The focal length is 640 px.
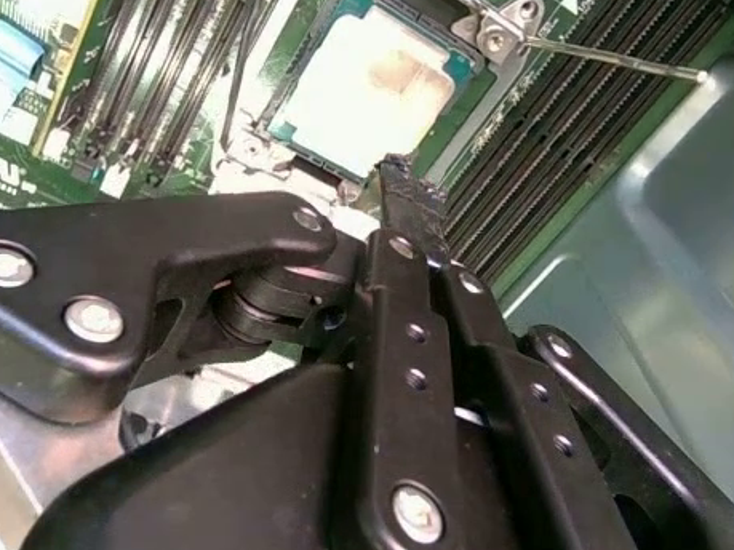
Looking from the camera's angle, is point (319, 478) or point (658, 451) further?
point (658, 451)

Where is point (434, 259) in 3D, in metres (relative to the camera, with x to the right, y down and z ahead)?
(0.014, -0.003, 0.130)

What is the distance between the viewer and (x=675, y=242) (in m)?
0.193

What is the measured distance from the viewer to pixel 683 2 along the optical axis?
7.33 inches

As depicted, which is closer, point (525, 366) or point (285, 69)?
point (525, 366)

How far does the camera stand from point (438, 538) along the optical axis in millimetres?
62

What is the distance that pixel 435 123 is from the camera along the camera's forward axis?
20.8 centimetres

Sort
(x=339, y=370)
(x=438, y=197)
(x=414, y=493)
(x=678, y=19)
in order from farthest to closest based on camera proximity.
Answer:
1. (x=678, y=19)
2. (x=438, y=197)
3. (x=339, y=370)
4. (x=414, y=493)

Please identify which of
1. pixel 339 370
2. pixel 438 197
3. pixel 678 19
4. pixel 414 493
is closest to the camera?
pixel 414 493

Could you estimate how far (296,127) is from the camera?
0.202 meters

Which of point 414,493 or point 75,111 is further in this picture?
point 75,111

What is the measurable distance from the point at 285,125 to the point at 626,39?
0.109 metres

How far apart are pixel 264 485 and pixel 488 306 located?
0.226 ft

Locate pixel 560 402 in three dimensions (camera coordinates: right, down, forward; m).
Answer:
(0.029, 0.019, 0.096)

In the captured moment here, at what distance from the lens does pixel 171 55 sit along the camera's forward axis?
0.618ft

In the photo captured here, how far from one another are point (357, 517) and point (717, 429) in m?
0.128

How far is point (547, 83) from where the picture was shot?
0.657 ft

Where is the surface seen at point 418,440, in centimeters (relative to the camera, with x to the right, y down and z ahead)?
(0.6, 1.9, 7.3)

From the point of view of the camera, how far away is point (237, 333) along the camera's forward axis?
0.109 metres

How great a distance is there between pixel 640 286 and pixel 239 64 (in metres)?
0.140

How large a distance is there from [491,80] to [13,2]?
14.7 cm

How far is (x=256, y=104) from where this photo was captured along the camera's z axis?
0.200 metres
